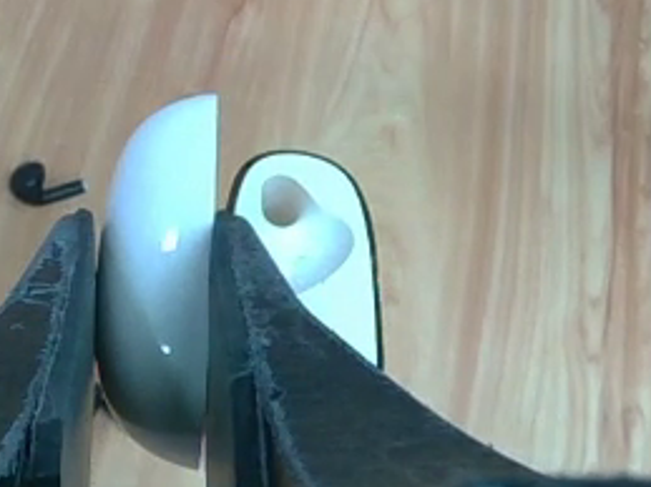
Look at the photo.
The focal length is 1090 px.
[request] What's the z-distance of the surface at (204, 302) from the camera? Answer in a sentence.
[reply] The z-distance from the camera to the surface at (204, 302) is 13.2 cm.
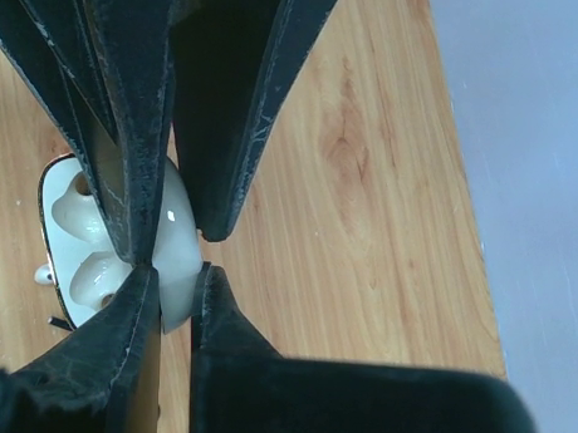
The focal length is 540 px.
[request] What's the z-distance of the surface at (104, 129) from the camera? Answer in a sentence.
[reply] The z-distance from the camera to the surface at (104, 129) is 10.7 cm.
